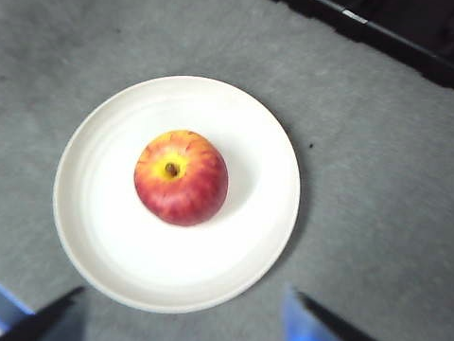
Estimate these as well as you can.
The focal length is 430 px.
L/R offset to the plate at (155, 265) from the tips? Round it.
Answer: Left 3 cm
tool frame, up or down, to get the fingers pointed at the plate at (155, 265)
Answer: Down
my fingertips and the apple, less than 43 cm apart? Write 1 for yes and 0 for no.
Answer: 1
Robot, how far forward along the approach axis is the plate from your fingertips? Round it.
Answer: 19 cm
